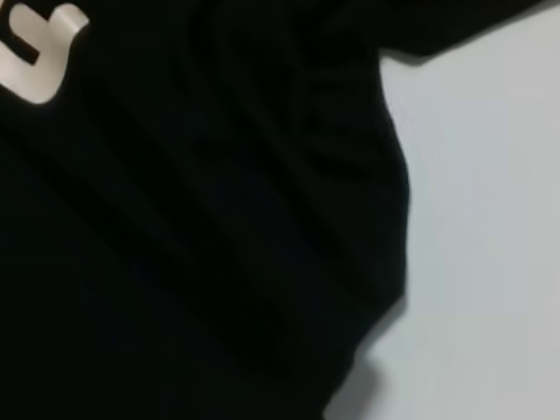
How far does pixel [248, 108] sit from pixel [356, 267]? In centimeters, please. Looks like 7.8 cm.
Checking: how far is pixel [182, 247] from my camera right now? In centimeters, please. Looks like 31.0 cm.
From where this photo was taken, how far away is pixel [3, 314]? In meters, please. It's roughly 0.300 m from the lens.
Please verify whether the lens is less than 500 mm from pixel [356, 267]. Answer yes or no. Yes.
